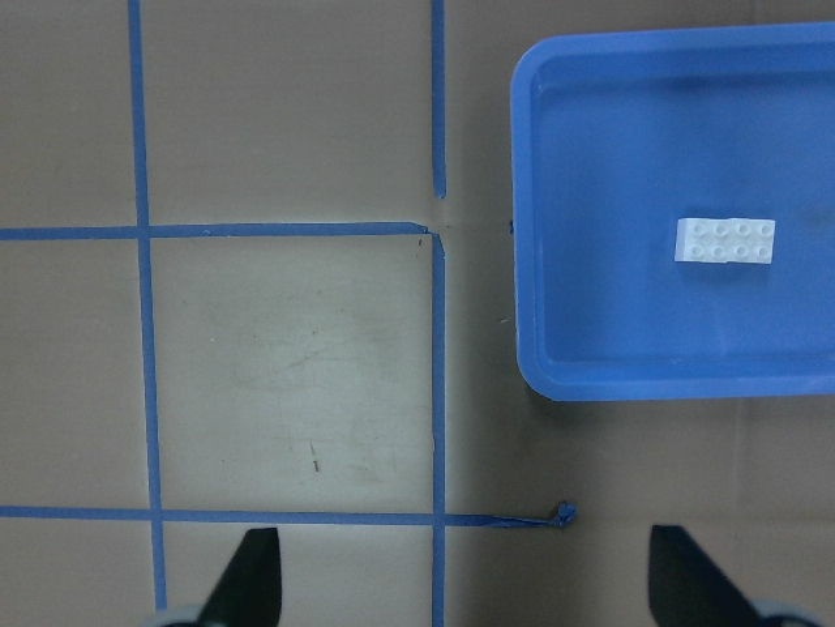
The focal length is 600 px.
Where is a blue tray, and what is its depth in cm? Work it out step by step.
Position in the image: (645, 131)
Edge pixels: (671, 30), (681, 395)
Size in pixels = sqrt((681 - 671)^2 + (395 - 30)^2) = 365 px
Real size: about 26.0 cm
Distance = focal length * real size / size in pixels = 600 * 26.0 / 365 = 42.7 cm
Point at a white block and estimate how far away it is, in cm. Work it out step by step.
Position in the image: (740, 241)
Edge pixels: (676, 239), (773, 241)
Size in pixels = sqrt((773 - 676)^2 + (241 - 239)^2) = 97 px
Real size: about 7.0 cm
Distance = focal length * real size / size in pixels = 600 * 7.0 / 97 = 43.3 cm
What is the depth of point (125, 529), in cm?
51.8
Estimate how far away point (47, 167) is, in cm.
49.2
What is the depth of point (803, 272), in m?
0.463
